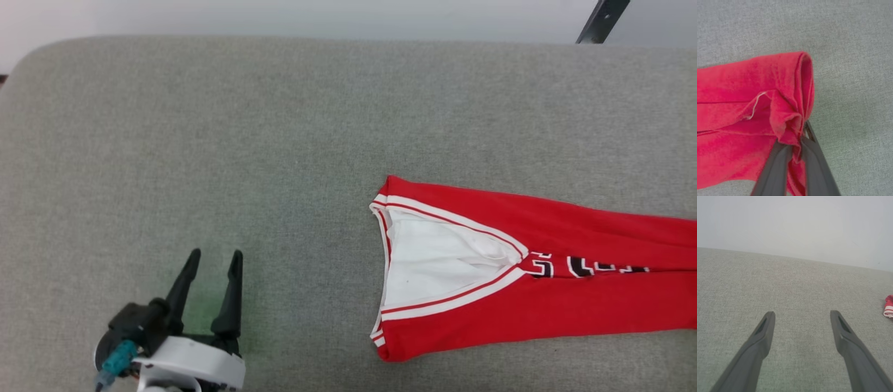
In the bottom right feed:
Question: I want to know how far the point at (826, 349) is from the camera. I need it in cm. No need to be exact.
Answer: 17 cm.

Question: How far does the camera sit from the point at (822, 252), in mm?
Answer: 586 mm.

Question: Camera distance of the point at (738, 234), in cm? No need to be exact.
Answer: 54 cm.

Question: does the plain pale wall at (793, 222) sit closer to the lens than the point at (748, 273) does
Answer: No.

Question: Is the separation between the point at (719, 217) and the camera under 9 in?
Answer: No.

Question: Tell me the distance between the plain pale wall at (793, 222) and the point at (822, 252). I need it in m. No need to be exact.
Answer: 0.17 m.

